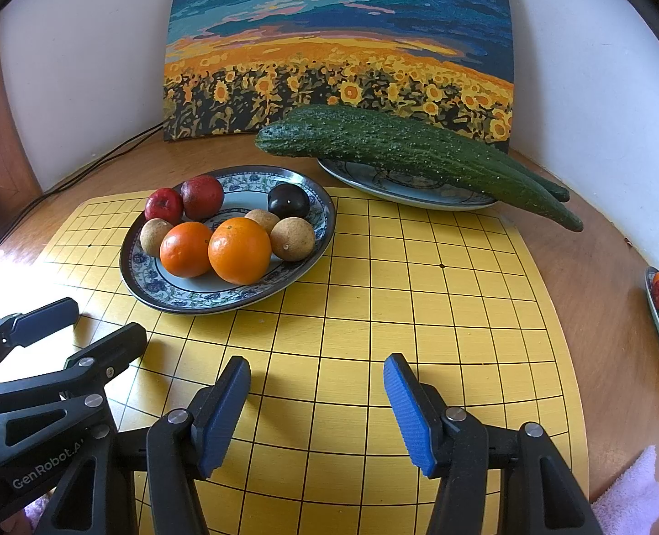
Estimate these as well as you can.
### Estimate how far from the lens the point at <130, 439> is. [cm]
About 5.4 cm

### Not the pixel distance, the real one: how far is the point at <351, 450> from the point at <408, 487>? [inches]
About 1.2 in

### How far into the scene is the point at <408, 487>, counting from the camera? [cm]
About 8.5 cm

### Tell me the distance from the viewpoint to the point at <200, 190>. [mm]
About 171 mm

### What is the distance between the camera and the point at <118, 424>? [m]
About 0.092 m

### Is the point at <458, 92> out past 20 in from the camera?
No

